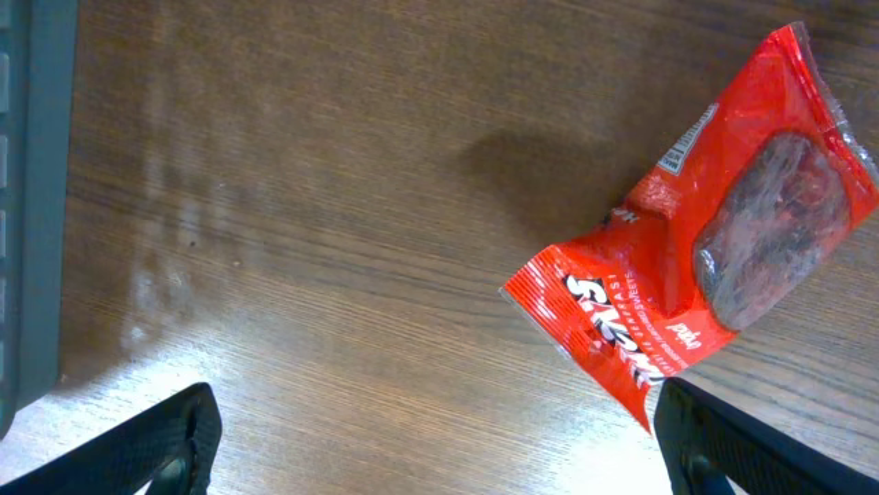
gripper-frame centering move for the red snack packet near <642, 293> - 8.2 cm right, then 2.3 cm down
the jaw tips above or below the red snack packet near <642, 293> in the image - below
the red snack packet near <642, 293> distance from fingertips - 11.9 cm
